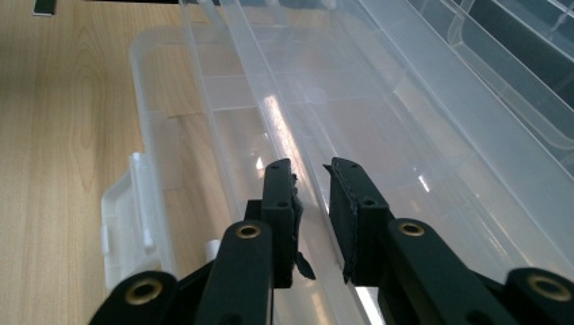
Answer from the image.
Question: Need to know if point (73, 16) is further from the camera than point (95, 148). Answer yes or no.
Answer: Yes

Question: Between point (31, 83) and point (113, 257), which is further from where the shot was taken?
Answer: Point (31, 83) is the more distant one.

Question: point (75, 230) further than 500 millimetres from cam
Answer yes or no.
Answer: No

